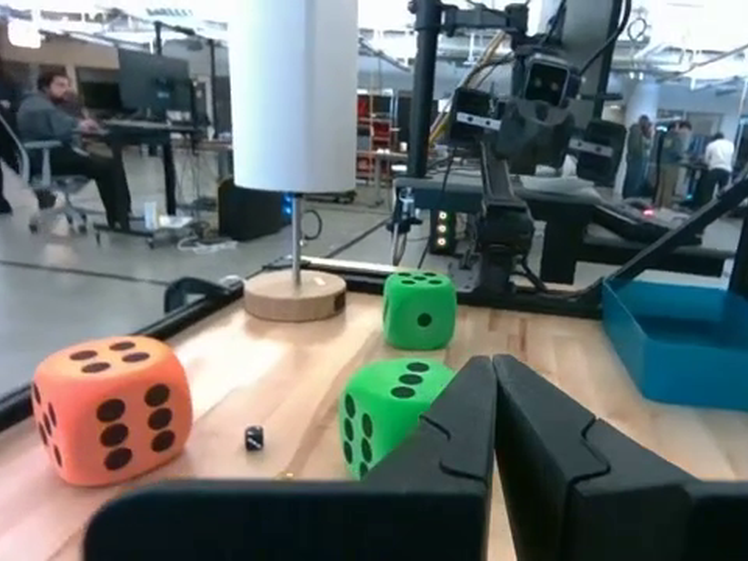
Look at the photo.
To carry something from the green die at x=396, y=413 over to the orange-red die at x=109, y=409, which direction in the camera image does the arm travel, right or left?
A. right B. left
B
As a shutter curtain closes across the frame starting from the left, which is hidden last, the green die at x=396, y=413 or the orange-red die at x=109, y=409?
A. the green die B. the orange-red die
A
